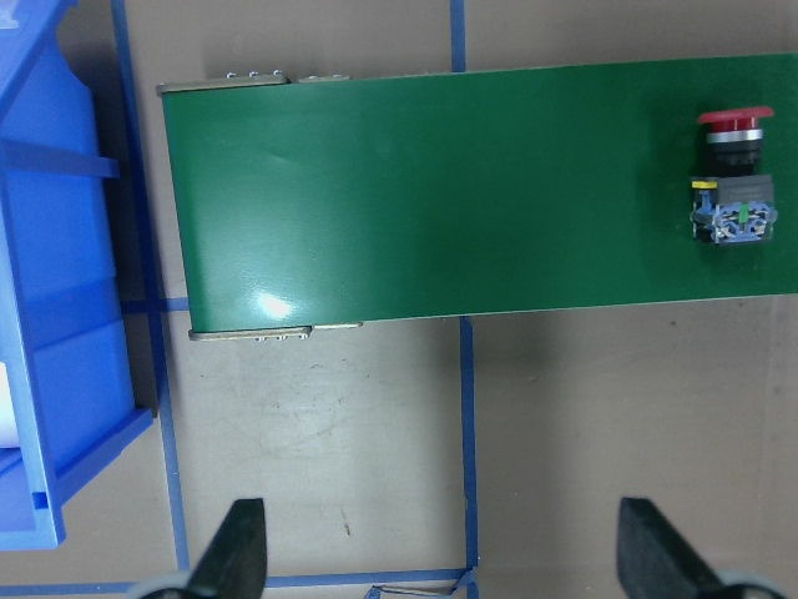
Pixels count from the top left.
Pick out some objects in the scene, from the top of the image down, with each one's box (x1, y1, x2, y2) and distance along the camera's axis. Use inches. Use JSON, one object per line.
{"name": "blue plastic bin", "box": [0, 0, 152, 550], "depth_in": 14.1}
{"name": "green conveyor belt", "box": [163, 55, 798, 332], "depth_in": 14.2}
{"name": "red emergency stop button", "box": [698, 106, 774, 134], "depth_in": 13.5}

